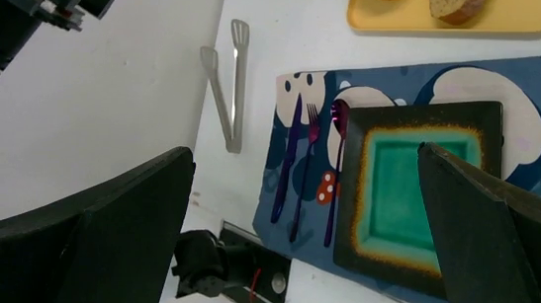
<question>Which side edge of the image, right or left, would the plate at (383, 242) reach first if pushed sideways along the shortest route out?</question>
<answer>right</answer>
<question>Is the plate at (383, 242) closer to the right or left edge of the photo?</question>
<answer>right</answer>
